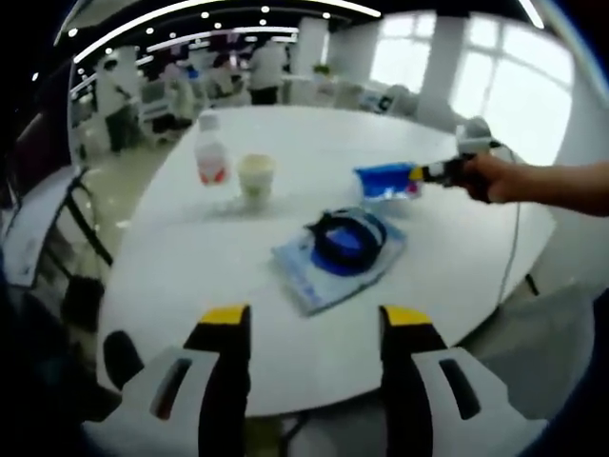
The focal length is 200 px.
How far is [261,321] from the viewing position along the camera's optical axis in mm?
213

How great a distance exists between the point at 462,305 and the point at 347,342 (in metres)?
0.210

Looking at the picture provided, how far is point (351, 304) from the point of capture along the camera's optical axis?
24.3 cm

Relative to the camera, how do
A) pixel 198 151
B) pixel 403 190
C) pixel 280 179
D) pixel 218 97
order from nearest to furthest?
pixel 198 151 < pixel 403 190 < pixel 280 179 < pixel 218 97

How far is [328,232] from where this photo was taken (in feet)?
1.030

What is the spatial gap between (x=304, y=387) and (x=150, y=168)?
2606mm

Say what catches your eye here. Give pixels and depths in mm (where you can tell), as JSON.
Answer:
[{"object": "blue-and-white flat packet", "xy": [314, 276], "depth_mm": 261}, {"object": "paper cup", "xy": [257, 179], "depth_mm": 301}, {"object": "small bottle", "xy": [210, 164], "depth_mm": 263}, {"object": "coiled black cable", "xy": [344, 240]}]

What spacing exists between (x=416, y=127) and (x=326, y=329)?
1357mm

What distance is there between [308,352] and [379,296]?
122 mm

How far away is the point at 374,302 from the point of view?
247mm

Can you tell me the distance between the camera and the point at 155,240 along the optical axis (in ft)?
0.872

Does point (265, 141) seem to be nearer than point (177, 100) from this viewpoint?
Yes

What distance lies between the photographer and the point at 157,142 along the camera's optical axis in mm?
2100

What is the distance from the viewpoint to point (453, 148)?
0.951 m

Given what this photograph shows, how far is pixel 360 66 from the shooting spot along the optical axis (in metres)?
3.669

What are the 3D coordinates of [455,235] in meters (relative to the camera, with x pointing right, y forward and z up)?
(0.317, 0.366, -0.026)

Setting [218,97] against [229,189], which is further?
[218,97]

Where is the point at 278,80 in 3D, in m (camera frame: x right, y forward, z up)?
(-0.411, 2.024, 1.765)
